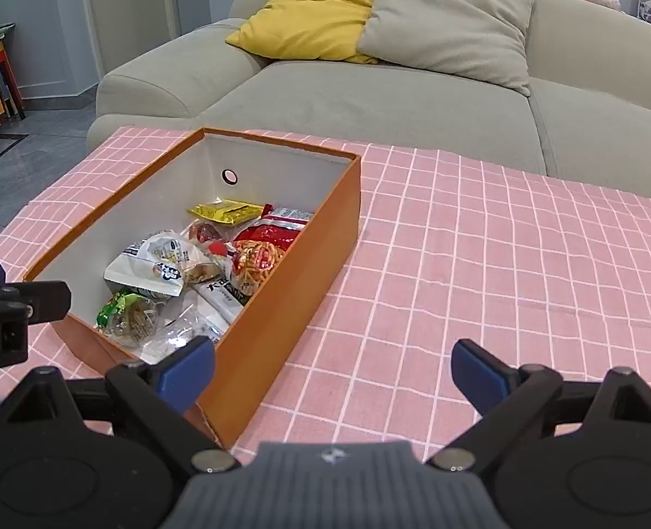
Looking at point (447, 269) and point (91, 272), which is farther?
point (447, 269)

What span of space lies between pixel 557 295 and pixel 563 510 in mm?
445

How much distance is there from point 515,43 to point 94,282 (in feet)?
3.532

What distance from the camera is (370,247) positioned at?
48.3 cm

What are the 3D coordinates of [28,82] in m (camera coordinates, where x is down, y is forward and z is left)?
(-1.151, 1.942, 1.952)

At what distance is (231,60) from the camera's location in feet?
3.159

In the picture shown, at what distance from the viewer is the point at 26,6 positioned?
60.79 inches

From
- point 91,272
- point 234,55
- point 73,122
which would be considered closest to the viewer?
point 91,272

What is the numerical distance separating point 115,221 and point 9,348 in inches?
11.82

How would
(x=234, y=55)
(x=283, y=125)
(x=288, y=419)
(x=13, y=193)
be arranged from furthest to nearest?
(x=13, y=193)
(x=234, y=55)
(x=283, y=125)
(x=288, y=419)

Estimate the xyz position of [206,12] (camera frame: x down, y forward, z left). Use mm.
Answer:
(-1757, 2387, 849)

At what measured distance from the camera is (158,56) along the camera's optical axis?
90.1 cm

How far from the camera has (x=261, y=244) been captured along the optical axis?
39.6cm

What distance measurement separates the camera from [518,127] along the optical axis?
741 mm

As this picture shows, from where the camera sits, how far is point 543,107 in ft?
2.663

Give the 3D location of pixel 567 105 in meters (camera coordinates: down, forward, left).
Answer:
(-0.389, 0.827, -0.597)

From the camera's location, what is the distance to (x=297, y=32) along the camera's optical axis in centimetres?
95.1

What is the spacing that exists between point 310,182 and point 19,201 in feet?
4.889

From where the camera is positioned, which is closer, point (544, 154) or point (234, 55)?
point (544, 154)

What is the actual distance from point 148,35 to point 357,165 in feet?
8.992

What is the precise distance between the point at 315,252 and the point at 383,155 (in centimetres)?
34.0

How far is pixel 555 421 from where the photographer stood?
8.1cm
